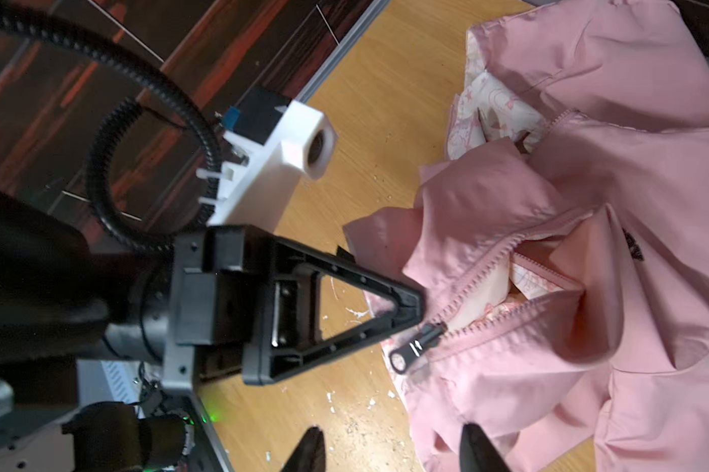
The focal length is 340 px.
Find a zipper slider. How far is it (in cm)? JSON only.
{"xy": [405, 353], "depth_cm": 16.9}
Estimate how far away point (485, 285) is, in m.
0.180
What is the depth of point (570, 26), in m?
0.416
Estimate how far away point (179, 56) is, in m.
0.481
